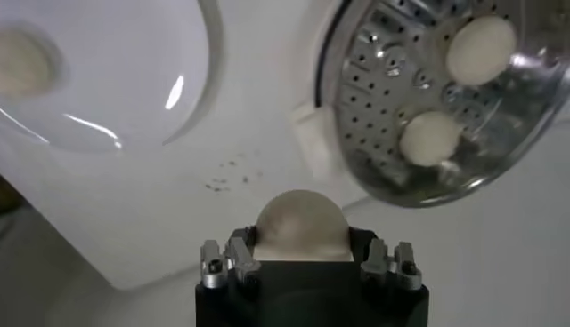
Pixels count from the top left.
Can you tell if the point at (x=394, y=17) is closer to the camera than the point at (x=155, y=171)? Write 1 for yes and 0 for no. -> 1
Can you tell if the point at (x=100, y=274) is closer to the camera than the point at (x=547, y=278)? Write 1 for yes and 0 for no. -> 0
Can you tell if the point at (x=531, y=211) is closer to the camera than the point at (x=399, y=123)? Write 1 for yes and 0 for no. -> 0
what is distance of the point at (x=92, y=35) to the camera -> 15.2 inches.
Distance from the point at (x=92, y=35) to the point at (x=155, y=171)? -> 8.7 inches.
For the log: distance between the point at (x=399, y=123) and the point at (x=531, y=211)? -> 13.2 inches.
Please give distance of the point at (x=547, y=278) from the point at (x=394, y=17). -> 17.0 inches.
